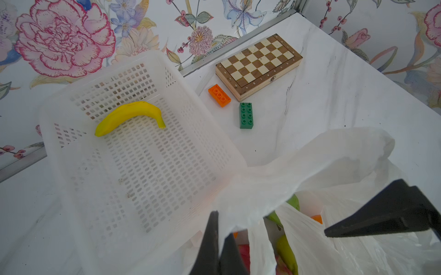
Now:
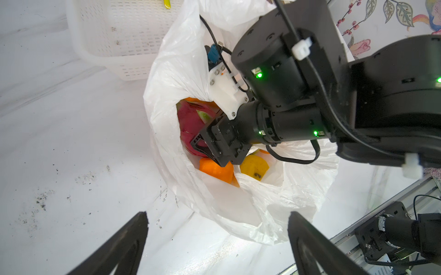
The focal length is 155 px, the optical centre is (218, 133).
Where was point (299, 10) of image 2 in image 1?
moved
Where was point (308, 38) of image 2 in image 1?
moved
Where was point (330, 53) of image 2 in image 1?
moved
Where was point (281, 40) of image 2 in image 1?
moved
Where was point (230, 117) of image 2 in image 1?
out of view
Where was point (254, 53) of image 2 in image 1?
moved
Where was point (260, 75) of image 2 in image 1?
moved
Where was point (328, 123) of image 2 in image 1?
moved
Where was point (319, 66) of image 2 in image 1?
moved
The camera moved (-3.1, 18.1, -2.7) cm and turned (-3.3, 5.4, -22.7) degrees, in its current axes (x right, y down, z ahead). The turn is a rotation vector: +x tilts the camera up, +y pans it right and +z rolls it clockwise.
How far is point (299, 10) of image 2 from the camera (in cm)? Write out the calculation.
In image 1: it moved, so can't triangulate
Depth by eye ~ 10.3 cm
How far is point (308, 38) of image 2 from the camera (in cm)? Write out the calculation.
In image 1: it moved, so can't triangulate
Depth by eye ~ 9.5 cm
